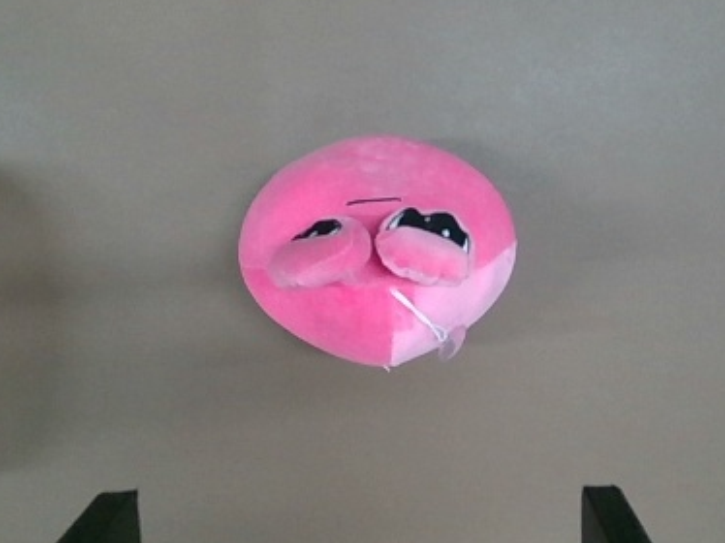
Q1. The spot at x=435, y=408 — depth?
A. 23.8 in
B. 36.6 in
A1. A

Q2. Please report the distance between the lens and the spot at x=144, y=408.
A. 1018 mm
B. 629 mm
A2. B

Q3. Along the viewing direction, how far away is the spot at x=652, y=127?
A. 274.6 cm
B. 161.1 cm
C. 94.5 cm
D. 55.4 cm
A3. D

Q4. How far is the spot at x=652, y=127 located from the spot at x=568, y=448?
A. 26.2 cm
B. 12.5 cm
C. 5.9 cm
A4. A

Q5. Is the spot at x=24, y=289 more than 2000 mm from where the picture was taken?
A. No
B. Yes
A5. A

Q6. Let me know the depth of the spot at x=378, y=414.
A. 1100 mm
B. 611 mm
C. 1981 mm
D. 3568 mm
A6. B

